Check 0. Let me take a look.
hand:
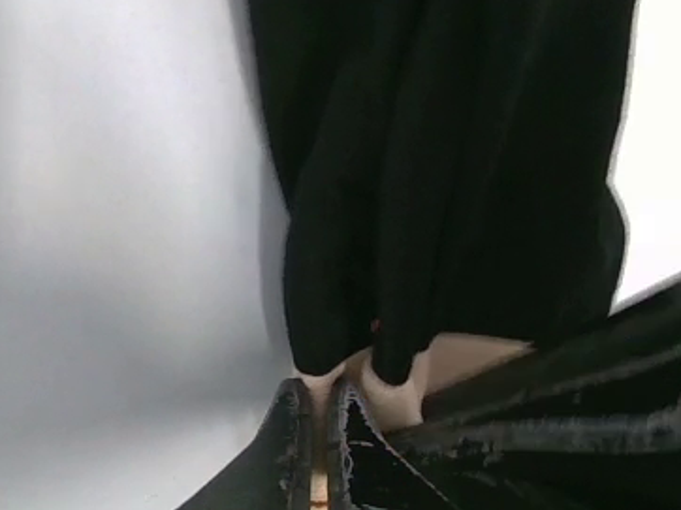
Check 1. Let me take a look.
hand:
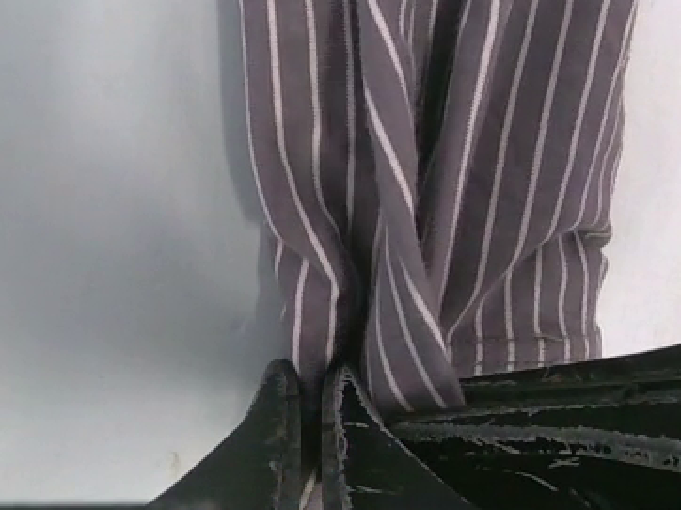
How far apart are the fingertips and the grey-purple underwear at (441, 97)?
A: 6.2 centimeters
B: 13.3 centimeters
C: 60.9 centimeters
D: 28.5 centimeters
A
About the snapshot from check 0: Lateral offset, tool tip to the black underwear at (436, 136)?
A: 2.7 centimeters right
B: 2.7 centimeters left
A
